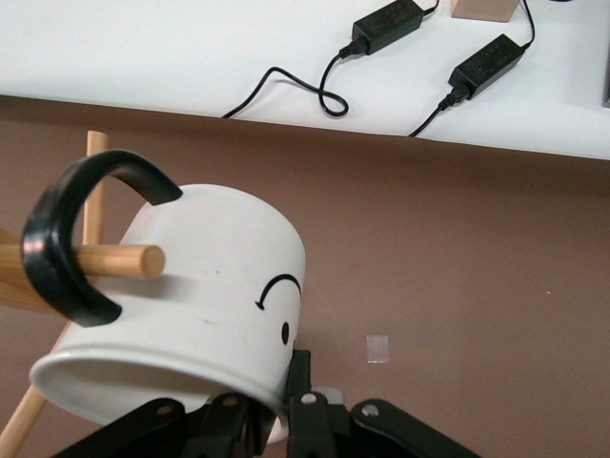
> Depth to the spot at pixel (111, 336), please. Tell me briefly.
In camera coordinates, the spot at pixel (111, 336) has a depth of 4.4 inches.
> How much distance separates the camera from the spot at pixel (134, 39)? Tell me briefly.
Seen from the camera, the spot at pixel (134, 39) lies at a depth of 22.5 inches.
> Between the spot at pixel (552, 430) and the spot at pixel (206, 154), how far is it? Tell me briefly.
The distance from the spot at pixel (206, 154) to the spot at pixel (552, 430) is 20.2 inches.
